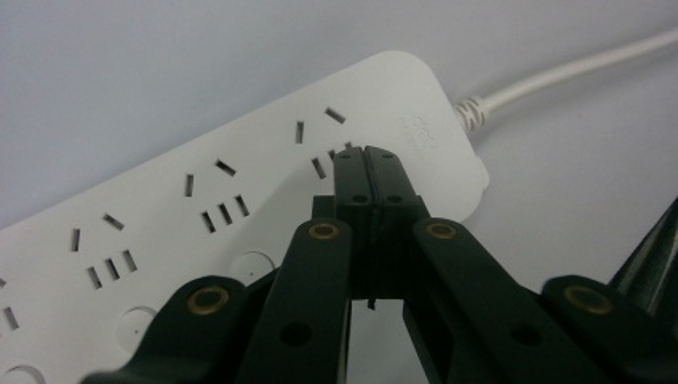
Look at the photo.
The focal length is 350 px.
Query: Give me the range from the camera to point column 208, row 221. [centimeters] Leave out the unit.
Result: 11.9
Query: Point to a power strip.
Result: column 240, row 160
